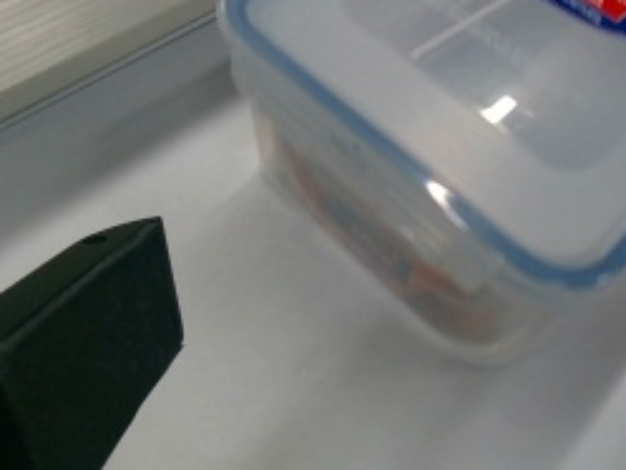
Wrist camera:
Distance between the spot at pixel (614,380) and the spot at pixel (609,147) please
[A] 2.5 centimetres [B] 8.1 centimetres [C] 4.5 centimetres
B
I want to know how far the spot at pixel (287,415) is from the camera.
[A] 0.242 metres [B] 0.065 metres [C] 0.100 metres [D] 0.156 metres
D
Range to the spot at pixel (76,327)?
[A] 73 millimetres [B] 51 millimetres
A
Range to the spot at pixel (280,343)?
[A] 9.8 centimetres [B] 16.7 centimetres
B
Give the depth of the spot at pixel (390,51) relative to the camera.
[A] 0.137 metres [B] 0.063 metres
A
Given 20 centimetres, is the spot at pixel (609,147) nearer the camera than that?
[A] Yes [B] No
A
